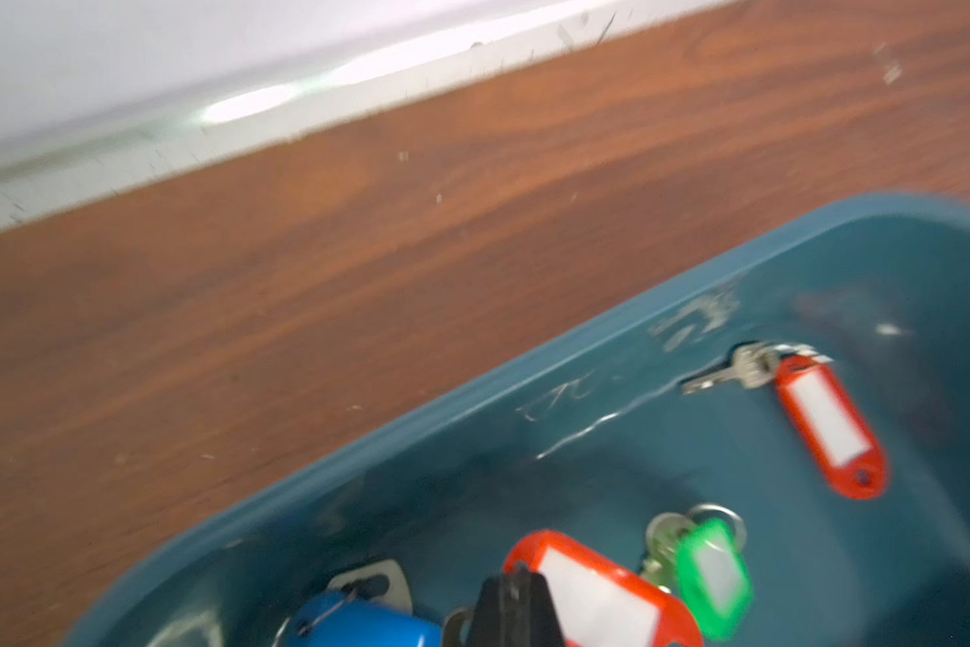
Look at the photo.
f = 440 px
Which side of the image is free of the red-tagged key seen at (824, 416), left or right?
1) right 2) left
2
For a person standing where the camera is and facing the same way, which hand, left or right, is nearer to the red-tagged key seen at (824, 416)?
1) right 2) left
1
